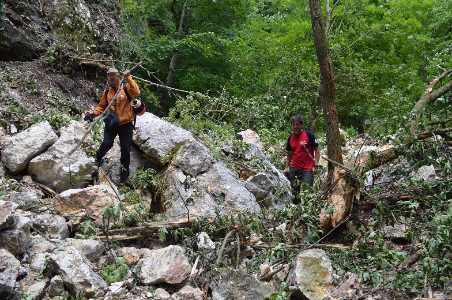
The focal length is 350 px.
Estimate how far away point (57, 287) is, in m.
3.393
